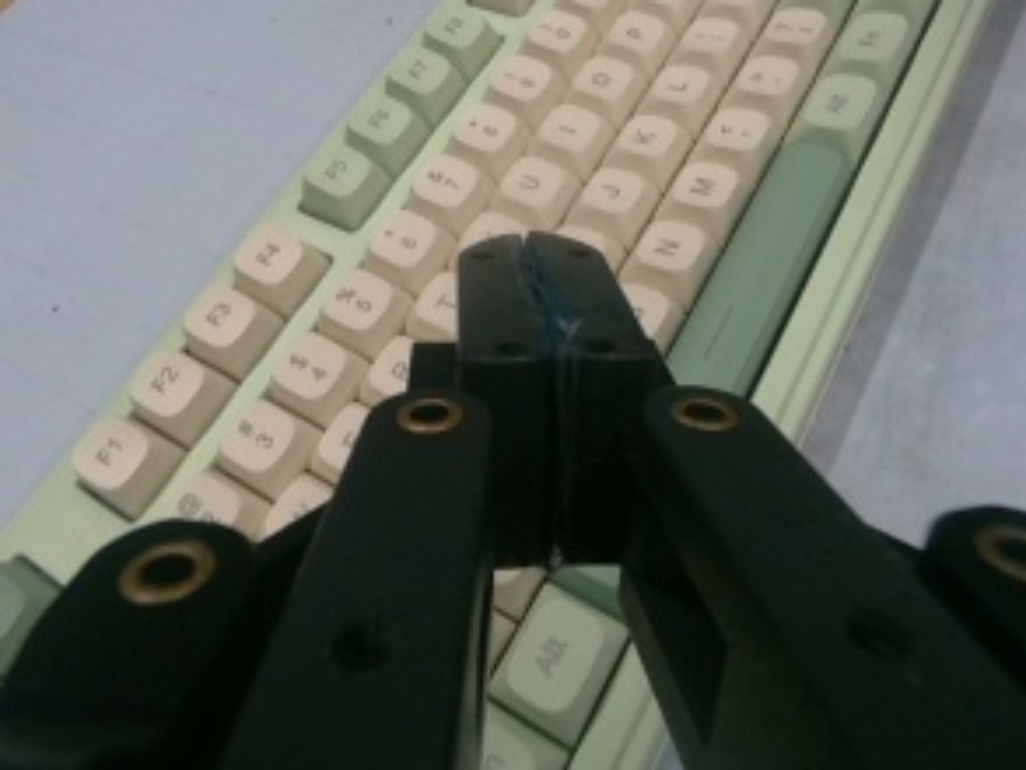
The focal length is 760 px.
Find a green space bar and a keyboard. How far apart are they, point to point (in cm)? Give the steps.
Green space bar: at (747, 295), depth ≈ 16.0 cm
Keyboard: at (660, 96), depth ≈ 19.1 cm
Difference in the image plane ≈ 5.4 cm
Depth difference = 19.1 − 16.0 = 3.1 cm
Straight-line distance = √(difference in the image plane² + depth difference²) = √(5.4² + 3.1²) = 6.2 cm
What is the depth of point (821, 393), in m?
0.17
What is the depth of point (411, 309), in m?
0.18
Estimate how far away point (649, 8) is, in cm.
20.9
